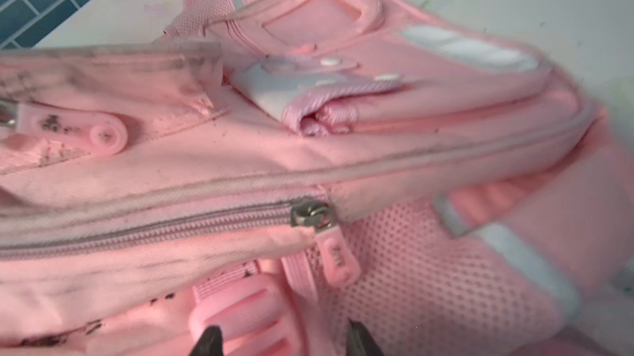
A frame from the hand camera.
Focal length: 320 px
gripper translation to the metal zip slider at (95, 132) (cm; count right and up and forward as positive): [-6.7, 4.3, 4.8]
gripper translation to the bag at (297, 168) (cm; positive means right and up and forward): [0.9, 3.0, 4.5]
